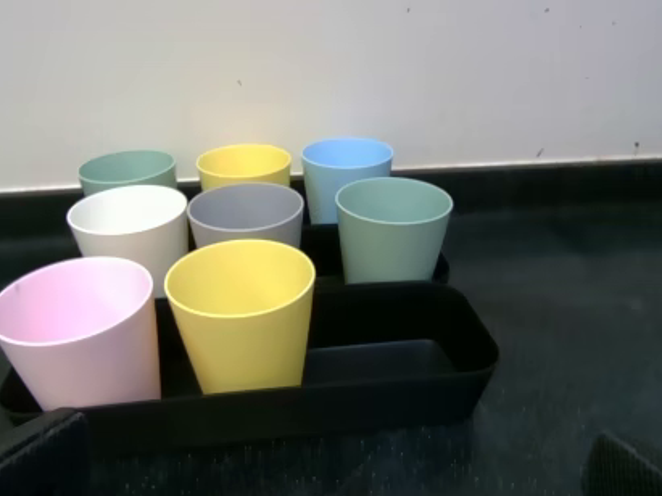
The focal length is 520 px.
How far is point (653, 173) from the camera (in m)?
0.510
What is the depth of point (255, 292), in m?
0.296
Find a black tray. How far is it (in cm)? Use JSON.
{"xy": [403, 348], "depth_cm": 34.1}
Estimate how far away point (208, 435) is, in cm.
27.2
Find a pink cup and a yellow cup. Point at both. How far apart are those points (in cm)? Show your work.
Pink cup: at (70, 319), depth ≈ 27.3 cm
Yellow cup: at (237, 284), depth ≈ 29.4 cm
Difference in the image plane ≈ 8.7 cm
Depth difference = 29.4 - 27.3 = 2.1 cm
Distance = √(difference in the image plane² + depth difference²) = √(8.7² + 2.1²) = 8.9 cm
